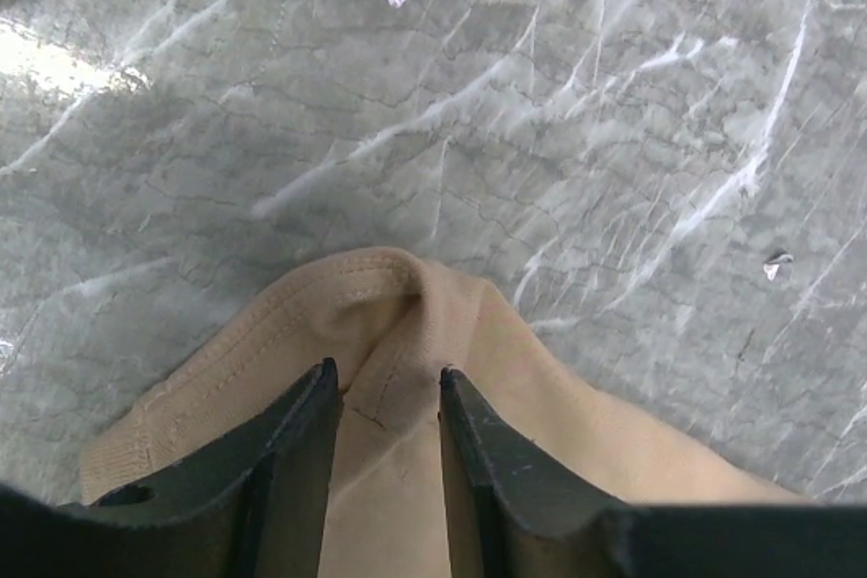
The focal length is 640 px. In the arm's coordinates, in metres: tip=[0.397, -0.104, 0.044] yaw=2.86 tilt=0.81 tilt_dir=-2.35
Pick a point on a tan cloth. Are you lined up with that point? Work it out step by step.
Tan cloth: at (399, 317)
Spot straight below the gripper: (342, 349)
Gap right in the image ≈ 0.016 m
Gap up in the image ≈ 0.009 m
Image right, in the arm's axes = (cos(yaw), sin(yaw)) = (cos(2.86), sin(2.86)) = (-0.961, 0.278)
Image up, in the arm's axes = (-sin(yaw), cos(yaw)) = (-0.278, -0.961)
Move = gap right × image right + gap up × image up = 0.016 × (-0.961, 0.278) + 0.009 × (-0.278, -0.961) = (-0.018, -0.004) m
Target = tip + move = (0.397, -0.104) + (-0.018, -0.004) = (0.379, -0.108) m
Length of the move = √((-0.018)² + (-0.004)²) = 0.018 m
Lined up (within 0.02 m)? 0.018 < 0.02, so yes
